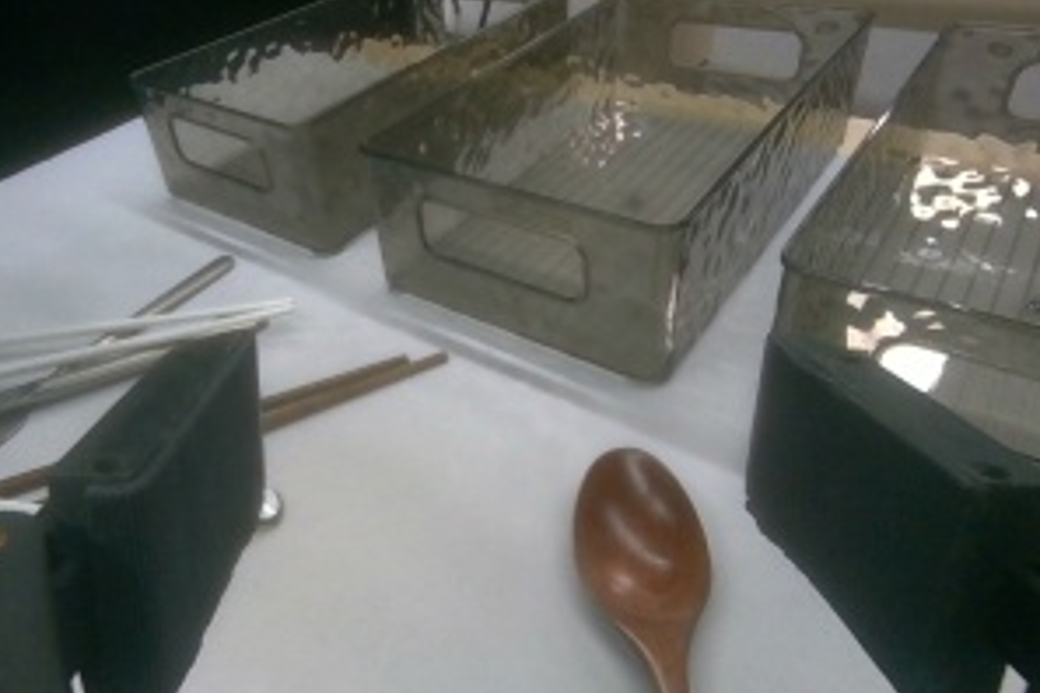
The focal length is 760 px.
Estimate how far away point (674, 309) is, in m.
0.29
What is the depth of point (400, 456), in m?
0.30
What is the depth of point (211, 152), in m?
0.43
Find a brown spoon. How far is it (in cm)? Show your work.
Pixel: (635, 526)
Edges: (614, 617), (708, 570)
Size in pixels = sqrt((708 - 614)^2 + (617 - 570)^2) = 105 px
True size ≈ 3.2 cm
Depth = focal length * true size / size in pixels = 760 * 3.2 / 105 = 23.2 cm
